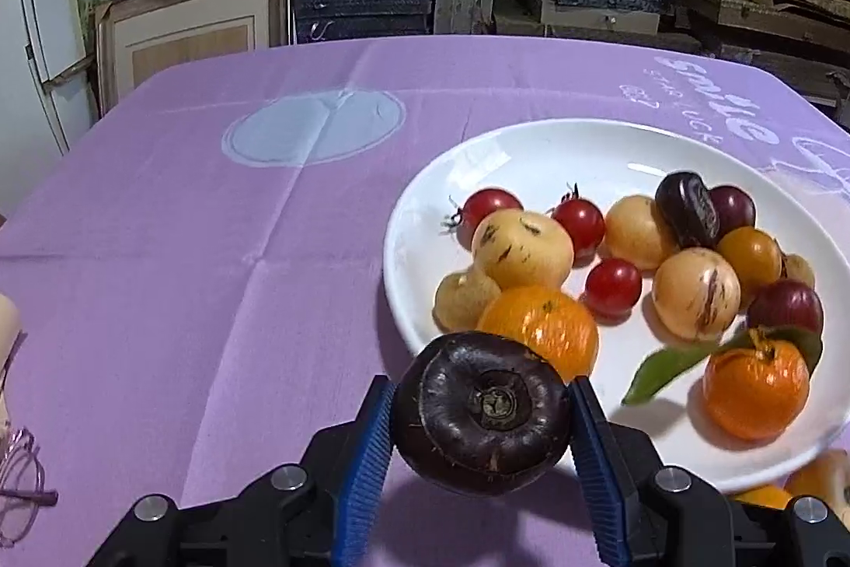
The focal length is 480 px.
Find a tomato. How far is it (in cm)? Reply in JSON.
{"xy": [611, 288], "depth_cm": 21.3}
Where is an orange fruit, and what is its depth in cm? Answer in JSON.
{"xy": [538, 317], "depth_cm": 16.7}
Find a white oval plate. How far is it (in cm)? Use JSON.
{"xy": [529, 159], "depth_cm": 30.2}
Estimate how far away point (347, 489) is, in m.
0.076
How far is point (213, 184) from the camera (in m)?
0.314
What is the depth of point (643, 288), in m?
0.241
